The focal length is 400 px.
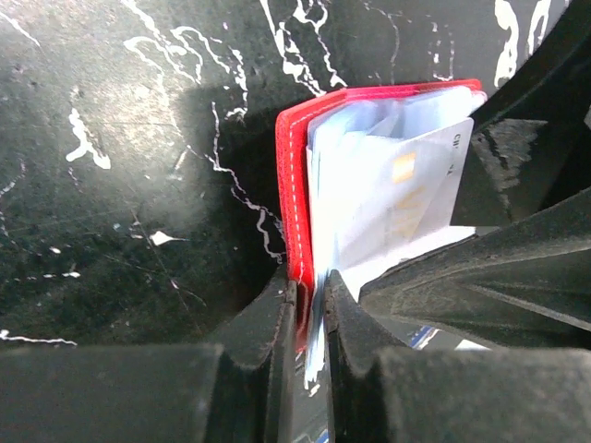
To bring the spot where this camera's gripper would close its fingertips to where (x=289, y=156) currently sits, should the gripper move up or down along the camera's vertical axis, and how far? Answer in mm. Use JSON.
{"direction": "up", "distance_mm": 39}

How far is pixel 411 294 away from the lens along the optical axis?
127 mm

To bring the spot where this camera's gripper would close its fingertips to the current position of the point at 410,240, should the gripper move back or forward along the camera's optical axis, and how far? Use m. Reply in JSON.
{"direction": "forward", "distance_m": 0.023}

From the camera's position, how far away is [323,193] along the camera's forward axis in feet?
0.421

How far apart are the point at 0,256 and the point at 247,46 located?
3.44 inches

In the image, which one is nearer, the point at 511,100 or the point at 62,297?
the point at 62,297

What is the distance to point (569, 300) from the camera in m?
0.114

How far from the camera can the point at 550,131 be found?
139mm

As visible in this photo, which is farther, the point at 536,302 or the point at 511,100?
the point at 511,100

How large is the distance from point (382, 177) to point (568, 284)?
2.73 inches

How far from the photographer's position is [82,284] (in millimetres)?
115

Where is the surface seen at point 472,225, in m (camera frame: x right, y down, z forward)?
(0.078, 0.002, 0.172)

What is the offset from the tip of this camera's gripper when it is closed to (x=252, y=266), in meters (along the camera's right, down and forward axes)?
(-0.022, -0.002, 0.003)

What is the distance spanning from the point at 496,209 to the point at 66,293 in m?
0.160

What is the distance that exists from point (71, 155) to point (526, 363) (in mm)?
107

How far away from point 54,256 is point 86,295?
0.015 meters

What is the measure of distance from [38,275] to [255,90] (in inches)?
3.20

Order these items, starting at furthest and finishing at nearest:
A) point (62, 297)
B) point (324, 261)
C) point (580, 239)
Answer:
point (324, 261) → point (62, 297) → point (580, 239)

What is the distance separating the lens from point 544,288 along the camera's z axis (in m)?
0.116

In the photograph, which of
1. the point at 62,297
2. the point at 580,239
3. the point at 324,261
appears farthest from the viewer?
the point at 324,261

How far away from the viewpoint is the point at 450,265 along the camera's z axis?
11.4cm

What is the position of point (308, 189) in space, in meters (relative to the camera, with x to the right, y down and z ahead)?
(0.004, -0.010, 0.124)

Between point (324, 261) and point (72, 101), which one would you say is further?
point (324, 261)

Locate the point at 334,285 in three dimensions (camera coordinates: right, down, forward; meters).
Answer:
(0.012, 0.019, 0.119)

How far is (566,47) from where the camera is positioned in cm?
12.4

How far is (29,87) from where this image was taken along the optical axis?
0.093 meters

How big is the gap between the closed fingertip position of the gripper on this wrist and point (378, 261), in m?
0.035
